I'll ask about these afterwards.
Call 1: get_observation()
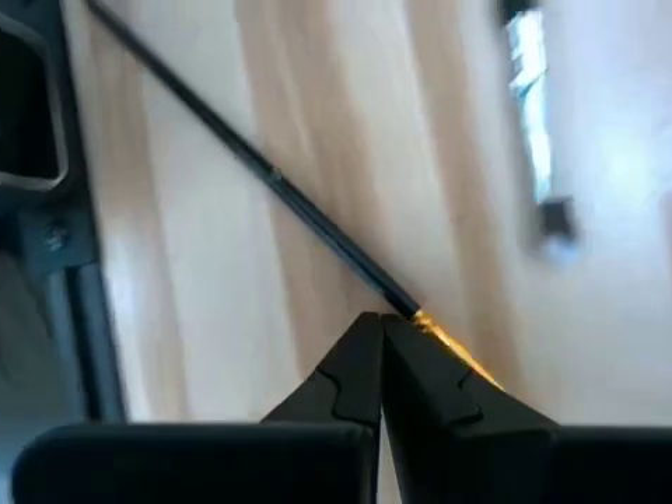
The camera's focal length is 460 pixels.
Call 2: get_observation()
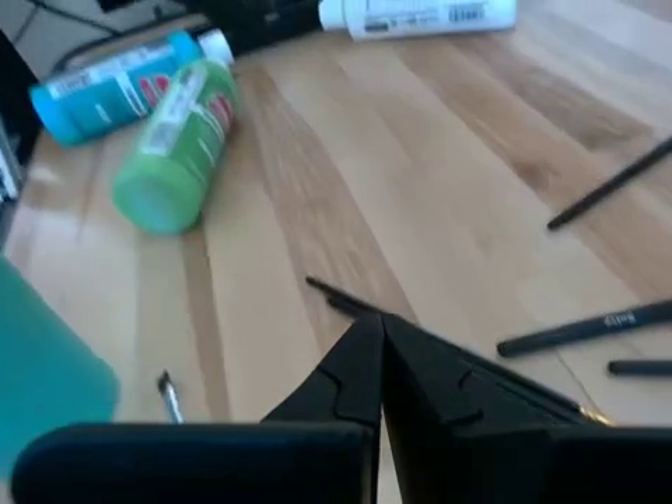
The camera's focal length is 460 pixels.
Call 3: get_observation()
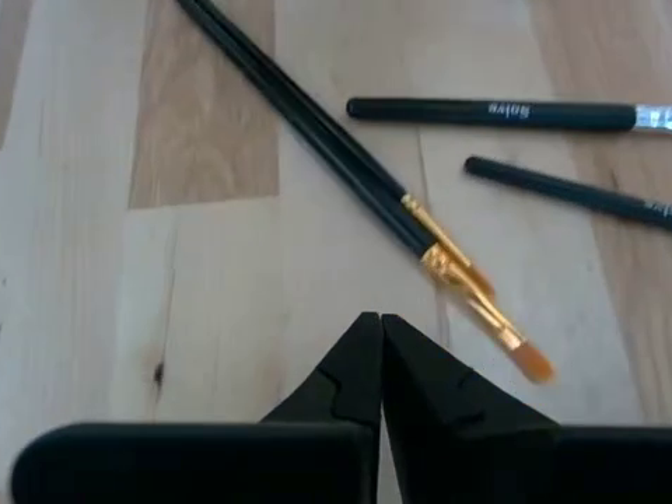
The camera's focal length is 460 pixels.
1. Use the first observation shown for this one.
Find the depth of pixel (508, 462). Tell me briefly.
The depth of pixel (508, 462) is 4.3 centimetres.
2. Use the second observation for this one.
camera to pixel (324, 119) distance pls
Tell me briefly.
Pixel (324, 119) has a depth from the camera of 33.4 centimetres.
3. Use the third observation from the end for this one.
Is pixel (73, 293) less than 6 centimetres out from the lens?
no
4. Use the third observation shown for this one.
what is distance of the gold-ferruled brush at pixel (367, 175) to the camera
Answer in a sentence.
The scene depth at the gold-ferruled brush at pixel (367, 175) is 13.1 centimetres.
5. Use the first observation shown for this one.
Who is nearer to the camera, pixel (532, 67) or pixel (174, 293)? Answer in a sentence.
Between pixel (532, 67) and pixel (174, 293), the one more in the foreground is pixel (532, 67).
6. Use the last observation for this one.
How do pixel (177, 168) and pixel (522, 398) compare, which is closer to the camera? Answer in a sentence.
Between pixel (177, 168) and pixel (522, 398), the one closer to the camera is pixel (522, 398).
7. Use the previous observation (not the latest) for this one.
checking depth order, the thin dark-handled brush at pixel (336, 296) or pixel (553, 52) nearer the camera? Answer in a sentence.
Between pixel (553, 52) and the thin dark-handled brush at pixel (336, 296), the nearer to the camera turns out to be the thin dark-handled brush at pixel (336, 296).
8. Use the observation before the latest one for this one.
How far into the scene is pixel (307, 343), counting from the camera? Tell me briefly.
Pixel (307, 343) is at a depth of 20.8 centimetres.
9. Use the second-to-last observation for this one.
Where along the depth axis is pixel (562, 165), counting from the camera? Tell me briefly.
The distance from the camera to pixel (562, 165) is 25.0 centimetres.
